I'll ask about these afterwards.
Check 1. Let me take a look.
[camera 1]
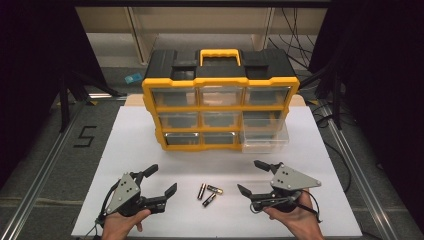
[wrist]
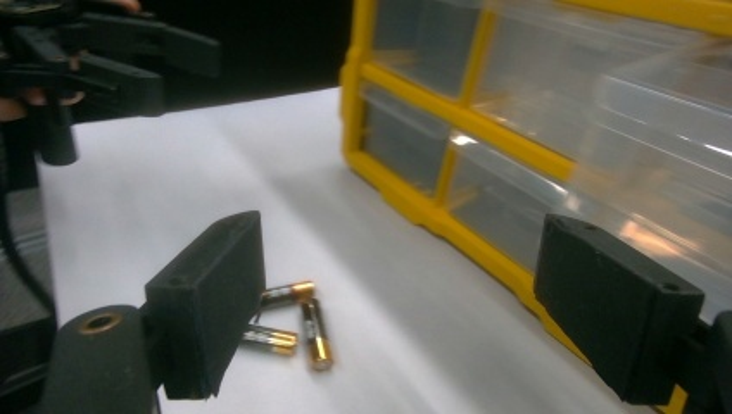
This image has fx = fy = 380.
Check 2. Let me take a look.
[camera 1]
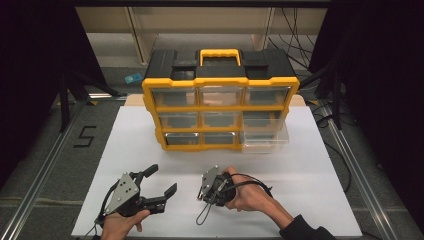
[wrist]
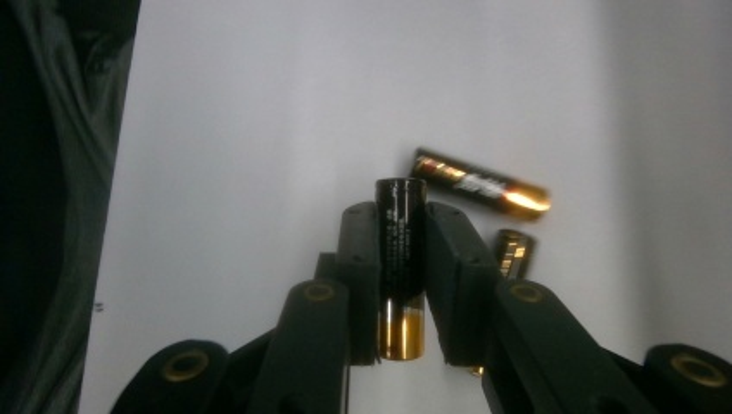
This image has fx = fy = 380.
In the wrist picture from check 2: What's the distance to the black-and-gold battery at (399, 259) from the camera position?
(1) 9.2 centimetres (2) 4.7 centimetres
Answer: 1
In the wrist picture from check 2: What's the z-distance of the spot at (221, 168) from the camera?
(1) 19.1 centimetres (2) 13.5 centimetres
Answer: 2
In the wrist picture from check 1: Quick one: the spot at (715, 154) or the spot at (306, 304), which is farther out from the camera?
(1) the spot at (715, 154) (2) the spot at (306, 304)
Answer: 2
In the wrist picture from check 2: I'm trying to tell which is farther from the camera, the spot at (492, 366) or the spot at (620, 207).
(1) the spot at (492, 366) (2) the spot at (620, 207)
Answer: 2
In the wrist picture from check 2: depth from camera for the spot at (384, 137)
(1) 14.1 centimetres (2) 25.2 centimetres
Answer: 1
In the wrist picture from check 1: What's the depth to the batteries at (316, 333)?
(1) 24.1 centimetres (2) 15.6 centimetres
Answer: 1
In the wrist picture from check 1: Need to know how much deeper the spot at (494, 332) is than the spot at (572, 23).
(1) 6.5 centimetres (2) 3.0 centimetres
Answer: 1
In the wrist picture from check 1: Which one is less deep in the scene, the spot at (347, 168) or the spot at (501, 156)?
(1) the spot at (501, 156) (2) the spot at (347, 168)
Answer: 1
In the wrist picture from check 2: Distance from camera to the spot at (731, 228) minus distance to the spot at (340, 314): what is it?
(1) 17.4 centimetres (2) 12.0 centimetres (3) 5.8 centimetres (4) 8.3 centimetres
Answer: 4
